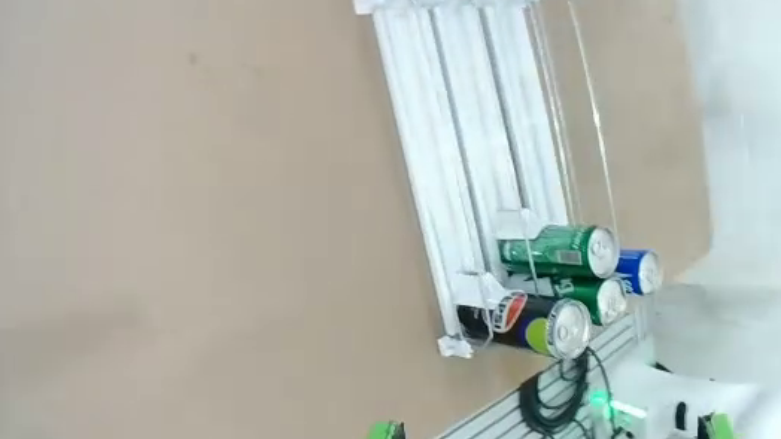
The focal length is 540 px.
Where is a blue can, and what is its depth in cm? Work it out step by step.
Pixel: (638, 268)
Edge pixels: (639, 250), (639, 293)
Size in the image = 293 - 250 = 43 px
True size ~ 4.7 cm
Depth = focal length * true size / size in the image = 540 * 4.7 / 43 = 59.0 cm
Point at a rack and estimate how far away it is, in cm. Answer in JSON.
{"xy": [465, 55], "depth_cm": 55.4}
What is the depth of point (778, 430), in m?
0.741
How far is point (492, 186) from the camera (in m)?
0.590
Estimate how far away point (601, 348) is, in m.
1.000
